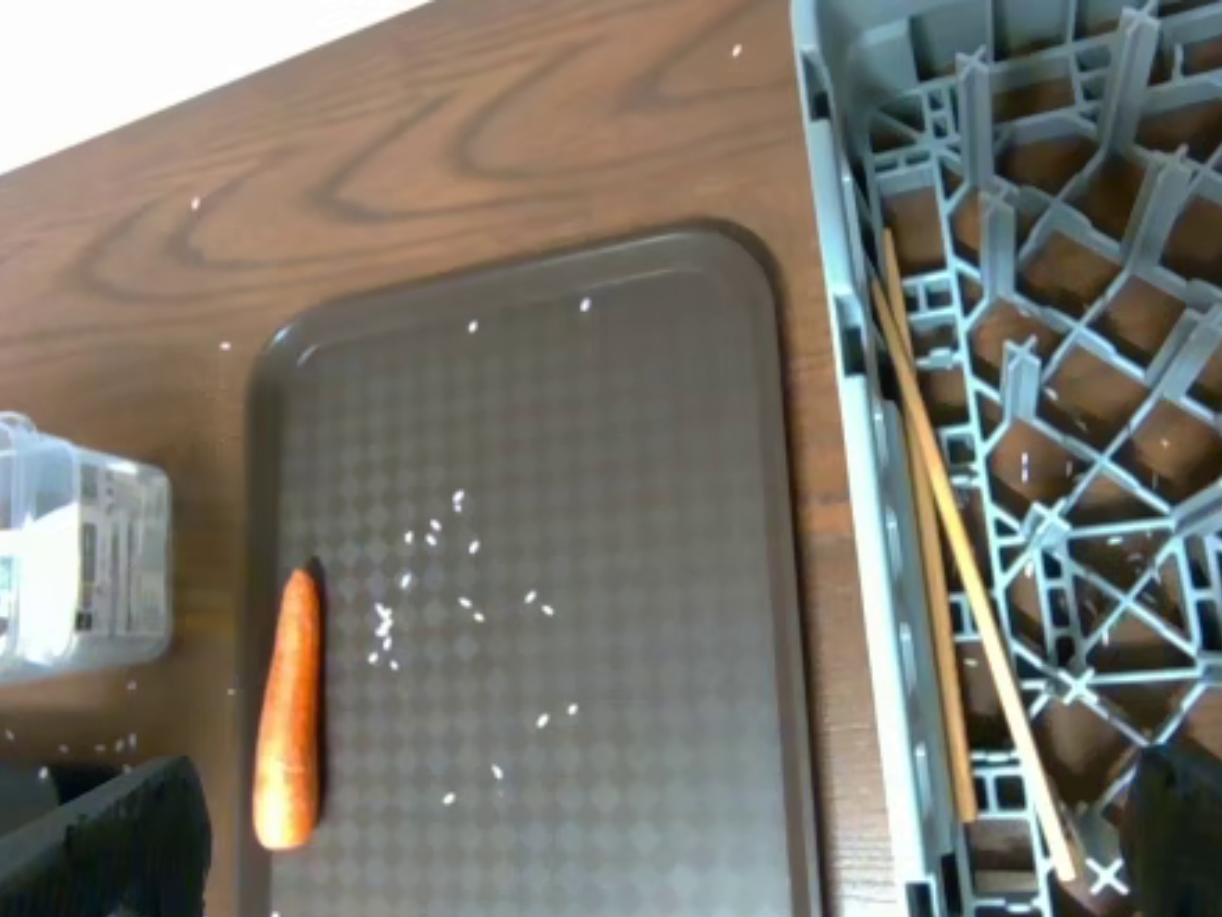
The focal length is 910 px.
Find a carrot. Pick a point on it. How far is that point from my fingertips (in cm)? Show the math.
Where the fingertips would meet: at (664, 826), depth ≈ 9.5 cm
Carrot: at (295, 698), depth ≈ 45.2 cm
Ahead = object depth − fingertip depth = 45.2 − 9.5 = 35.7 cm
Right of the fingertips ≈ -18.6 cm
Down from the fingertips ≈ 6.8 cm
Distance = √(ahead² + right² + down²) = √(35.7² + (-18.6)² + 6.8²) = 40.8 cm
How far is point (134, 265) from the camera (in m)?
0.571
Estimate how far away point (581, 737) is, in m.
0.414
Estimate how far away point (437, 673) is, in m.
0.445
